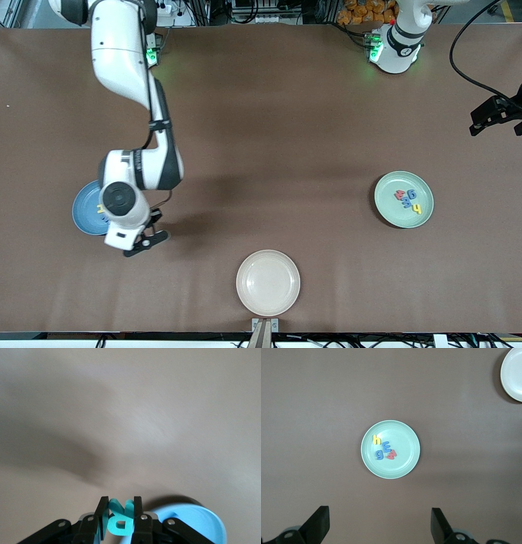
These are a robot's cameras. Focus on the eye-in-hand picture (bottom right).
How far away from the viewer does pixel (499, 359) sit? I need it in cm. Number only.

59.7

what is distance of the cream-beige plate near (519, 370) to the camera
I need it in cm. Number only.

59.2

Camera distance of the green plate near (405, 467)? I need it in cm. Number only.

60.1

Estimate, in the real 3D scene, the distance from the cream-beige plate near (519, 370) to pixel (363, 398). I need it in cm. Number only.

53.8

